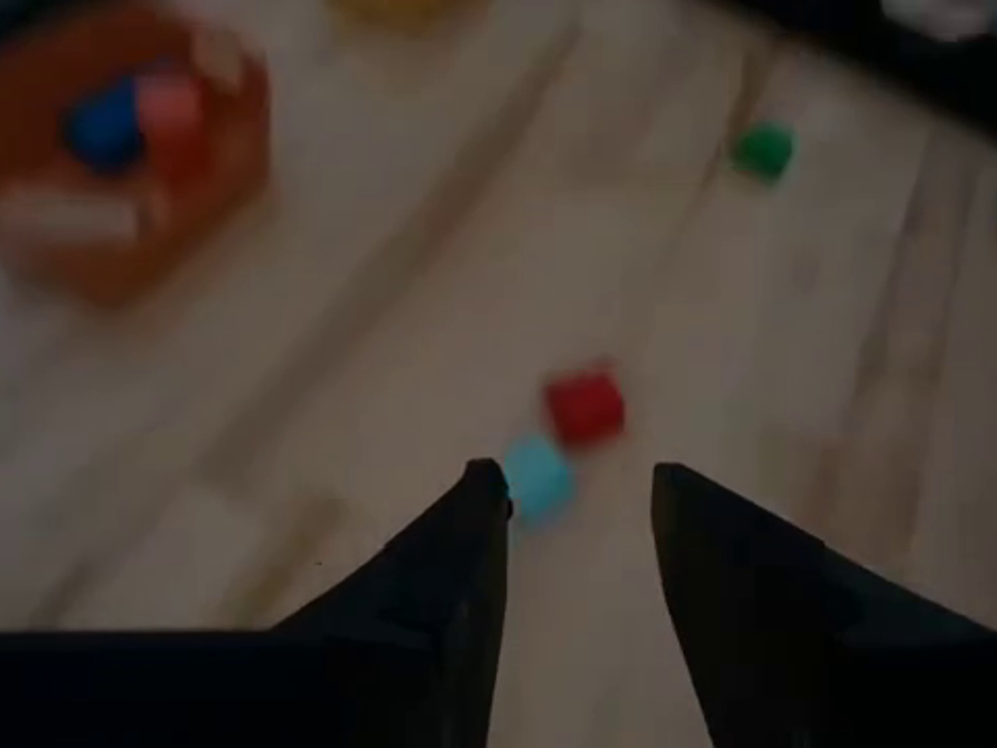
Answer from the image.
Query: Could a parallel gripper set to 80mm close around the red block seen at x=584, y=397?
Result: Yes
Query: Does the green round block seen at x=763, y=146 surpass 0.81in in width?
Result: Yes
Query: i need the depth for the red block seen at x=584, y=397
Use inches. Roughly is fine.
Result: Looks like 13in.
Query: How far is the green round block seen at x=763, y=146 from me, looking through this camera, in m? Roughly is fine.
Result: Looks like 0.46m.
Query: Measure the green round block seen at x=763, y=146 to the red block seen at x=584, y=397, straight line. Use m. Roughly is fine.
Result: That's roughly 0.25m.
